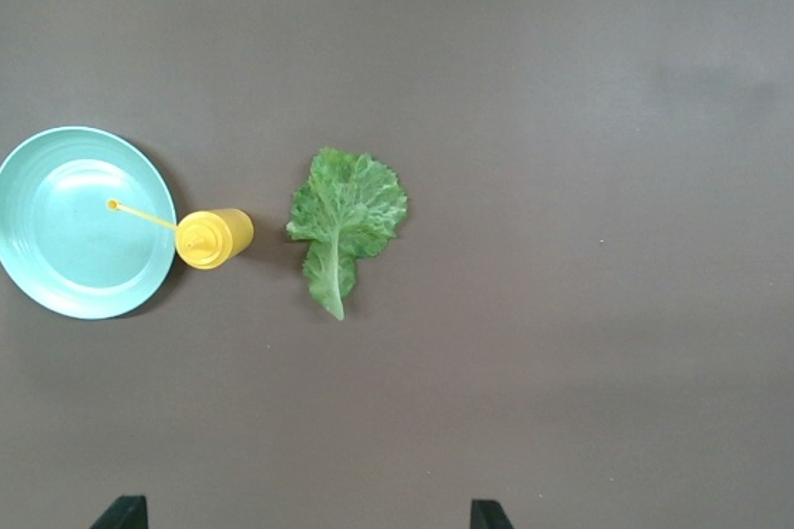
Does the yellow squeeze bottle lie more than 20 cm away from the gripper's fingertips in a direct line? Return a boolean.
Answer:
True
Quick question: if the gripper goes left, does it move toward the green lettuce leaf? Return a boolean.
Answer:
False
